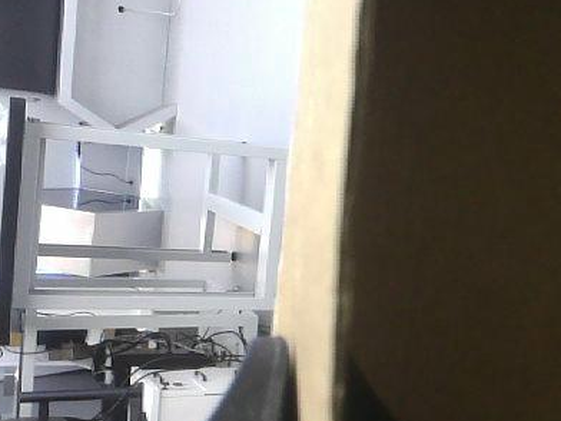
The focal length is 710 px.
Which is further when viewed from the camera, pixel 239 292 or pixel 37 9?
pixel 37 9

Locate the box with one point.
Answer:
(527,179)

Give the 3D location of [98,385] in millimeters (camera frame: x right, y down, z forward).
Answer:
(-712, 686, 2800)

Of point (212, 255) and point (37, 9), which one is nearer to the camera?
point (212, 255)

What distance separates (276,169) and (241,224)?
1.550 ft

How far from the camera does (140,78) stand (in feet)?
17.822

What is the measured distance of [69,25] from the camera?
524.8 centimetres

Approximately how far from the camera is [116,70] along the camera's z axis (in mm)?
5386

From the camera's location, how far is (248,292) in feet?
10.619

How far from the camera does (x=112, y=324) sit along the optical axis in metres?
2.854

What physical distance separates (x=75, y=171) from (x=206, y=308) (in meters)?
2.732

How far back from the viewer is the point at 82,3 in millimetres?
5269

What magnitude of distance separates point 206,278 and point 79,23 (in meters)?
2.605

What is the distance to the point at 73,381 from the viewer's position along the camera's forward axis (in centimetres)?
294.4

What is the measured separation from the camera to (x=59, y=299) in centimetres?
284.9

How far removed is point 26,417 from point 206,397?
66.2cm

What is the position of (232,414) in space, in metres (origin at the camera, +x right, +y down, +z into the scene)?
(-0.006, 0.026, 0.091)
